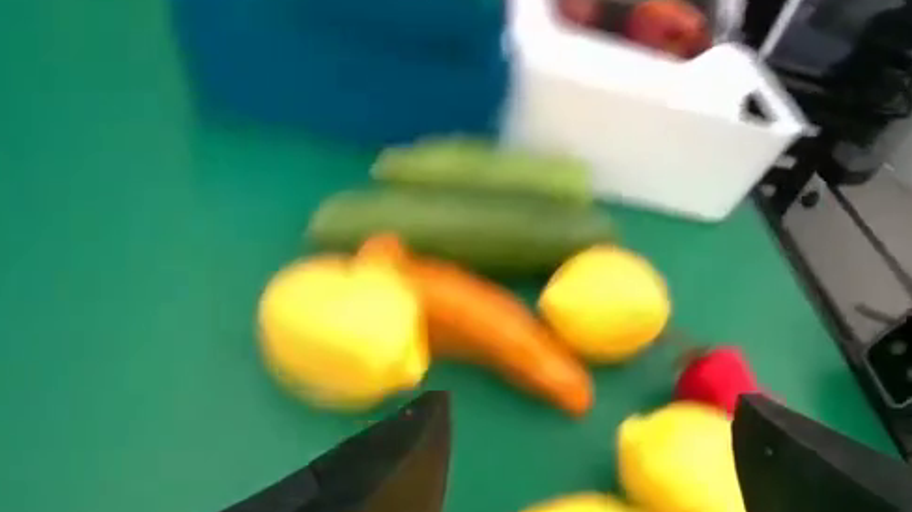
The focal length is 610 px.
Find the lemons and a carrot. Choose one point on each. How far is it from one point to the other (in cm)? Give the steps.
Lemons: pixel (341, 327), depth ≈ 21.5 cm
Carrot: pixel (488, 331), depth ≈ 25.4 cm
Offset in the image plane ≈ 5.0 cm
Depth offset = 25.4 - 21.5 = 3.9 cm
Straight-line distance = √(offset in the image plane² + depth offset²) = √(5.0² + 3.9²) = 6.3 cm
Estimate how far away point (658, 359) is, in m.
0.311
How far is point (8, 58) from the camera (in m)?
0.318
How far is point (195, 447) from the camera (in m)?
0.209
